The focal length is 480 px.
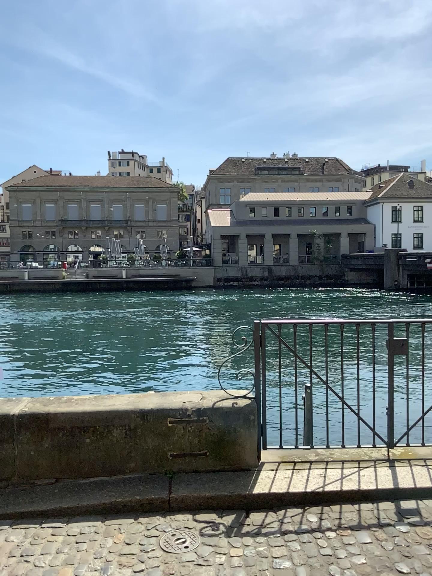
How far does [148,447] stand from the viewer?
3.41 meters

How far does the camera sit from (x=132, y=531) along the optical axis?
279cm

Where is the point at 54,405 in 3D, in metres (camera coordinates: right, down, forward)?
(-1.16, 0.84, 3.40)

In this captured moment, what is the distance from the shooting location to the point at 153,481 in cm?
328

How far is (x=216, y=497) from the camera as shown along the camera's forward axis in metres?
3.07

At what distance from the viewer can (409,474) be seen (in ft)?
10.6

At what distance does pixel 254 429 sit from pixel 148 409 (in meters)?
0.78

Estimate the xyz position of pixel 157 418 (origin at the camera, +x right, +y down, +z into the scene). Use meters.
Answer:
(-0.42, 0.94, 3.42)

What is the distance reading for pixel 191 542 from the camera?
263 centimetres

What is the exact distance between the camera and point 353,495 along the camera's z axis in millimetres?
3057

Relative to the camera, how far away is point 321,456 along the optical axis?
3.60m

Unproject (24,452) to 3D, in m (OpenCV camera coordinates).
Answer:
(-1.34, 1.16, 3.35)

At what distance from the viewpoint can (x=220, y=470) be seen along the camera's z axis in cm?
341

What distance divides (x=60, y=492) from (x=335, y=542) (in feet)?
5.87
